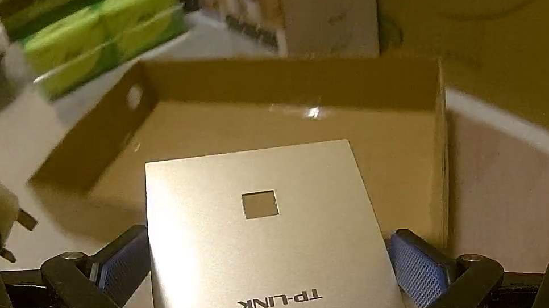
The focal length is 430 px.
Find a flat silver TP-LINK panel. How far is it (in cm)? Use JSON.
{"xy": [274, 239], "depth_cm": 13.1}
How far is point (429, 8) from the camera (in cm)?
41.3
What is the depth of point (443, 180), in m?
0.262
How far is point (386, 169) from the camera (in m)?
0.368
